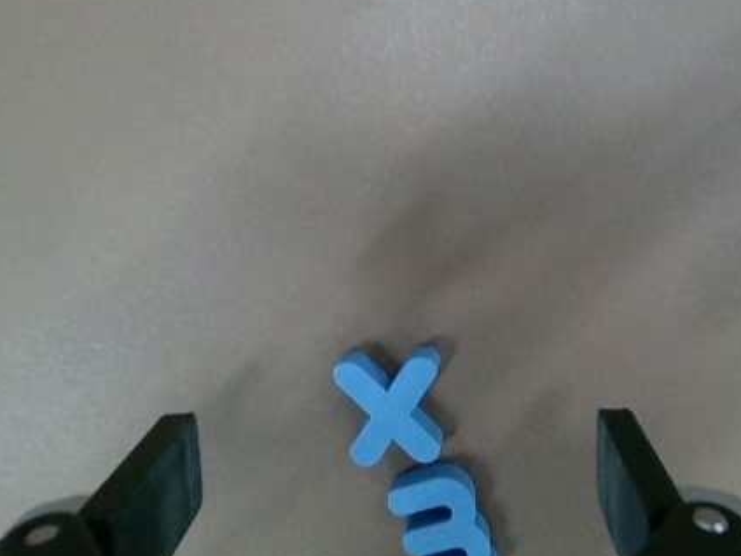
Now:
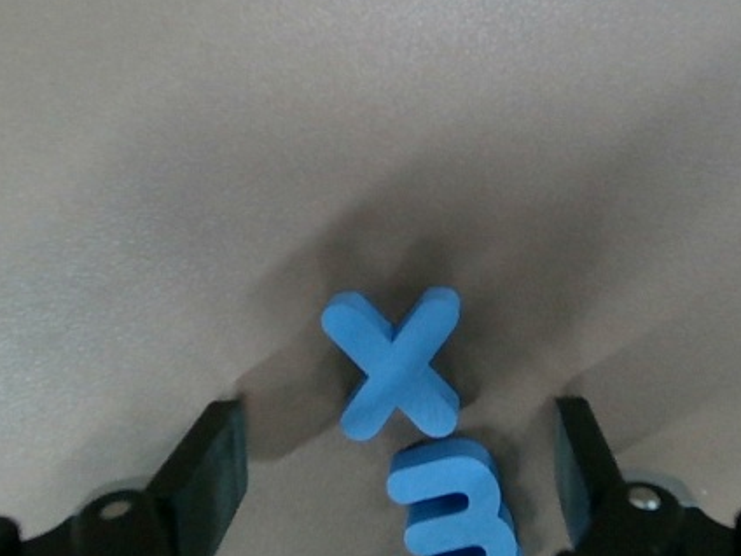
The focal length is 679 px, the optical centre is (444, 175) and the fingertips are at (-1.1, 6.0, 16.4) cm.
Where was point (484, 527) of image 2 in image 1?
[464, 533]
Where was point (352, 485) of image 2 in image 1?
[361, 501]
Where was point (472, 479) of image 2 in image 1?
[454, 496]
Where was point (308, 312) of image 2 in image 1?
[323, 367]
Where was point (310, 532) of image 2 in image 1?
[330, 539]
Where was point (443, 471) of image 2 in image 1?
[430, 489]
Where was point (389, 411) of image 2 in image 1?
[387, 443]
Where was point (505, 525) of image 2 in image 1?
[481, 531]
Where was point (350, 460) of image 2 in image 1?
[359, 482]
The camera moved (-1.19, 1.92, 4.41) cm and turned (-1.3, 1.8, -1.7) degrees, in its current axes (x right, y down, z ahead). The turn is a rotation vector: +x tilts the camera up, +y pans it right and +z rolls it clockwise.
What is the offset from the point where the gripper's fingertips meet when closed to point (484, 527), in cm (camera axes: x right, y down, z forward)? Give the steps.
In image 1: (464, 533)
Lens distortion: small
With the camera's turn undone = (464, 533) rotated by (1.3, -1.8, 1.7) degrees = (432, 514)
Disparity in x = 432 − 484 = -52 px
Pixels from centre = 432 − 444 = -12 px
Depth = (focal length × move right − pixels from centre × move ahead) / disparity = (679 × (-1.19) − (-12) × 4.41) / (-52) = (-808.01 − (-52.92)) / (-52) = -755.09 / (-52) = 14.5 cm
Right of the camera = (x − centre x) × depth / focal length = (484 − 444) × 14.5 / 679 = 0.9 cm
Down from the camera = (y − centre y) × depth / focal length = (527 − 175) × 14.5 / 679 = 7.5 cm
Offset = (right, down, depth) − fingertips = (0.9, 7.5, 14.5) − (-1.1, 6.0, 16.4) = (2.0, 1.5, -1.9) cm
Between the fingers? maybe
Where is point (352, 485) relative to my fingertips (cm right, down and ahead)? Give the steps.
In image 1: (361, 501)
Lens distortion: small
With the camera's turn undone = (361, 501) rotated by (1.3, -1.8, 1.7) degrees = (331, 481)
Disparity in x = 331 − 352 = -21 px
Pixels from centre = 331 − 444 = -113 px
Depth = (focal length × move right − pixels from centre × move ahead) / disparity = (679 × (-1.19) − (-113) × 4.41) / (-21) = (-808.01 − (-498.33)) / (-21) = -309.68 / (-21) = 14.7 cm
Right of the camera = (x − centre x) × depth / focal length = (352 − 444) × 14.7 / 679 = -2.0 cm
Down from the camera = (y − centre y) × depth / focal length = (485 − 175) × 14.7 / 679 = 6.7 cm
Offset = (right, down, depth) − fingertips = (-2.0, 6.7, 14.7) − (-1.1, 6.0, 16.4) = (-0.9, 0.7, -1.7) cm
Between the fingers? yes
